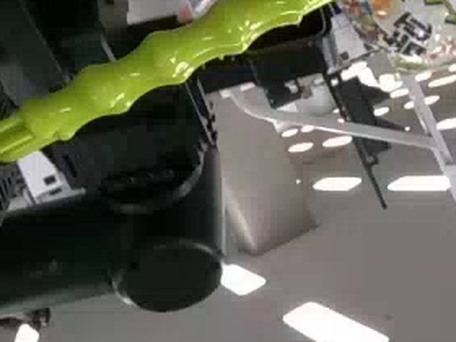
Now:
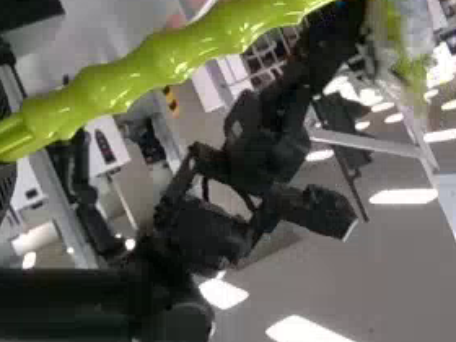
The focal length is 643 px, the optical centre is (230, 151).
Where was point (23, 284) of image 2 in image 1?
moved
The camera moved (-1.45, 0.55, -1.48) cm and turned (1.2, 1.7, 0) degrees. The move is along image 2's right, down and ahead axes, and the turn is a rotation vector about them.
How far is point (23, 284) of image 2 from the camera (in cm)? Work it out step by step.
Same point in image 1: it moved, so can't triangulate
Depth ≈ 57.3 cm
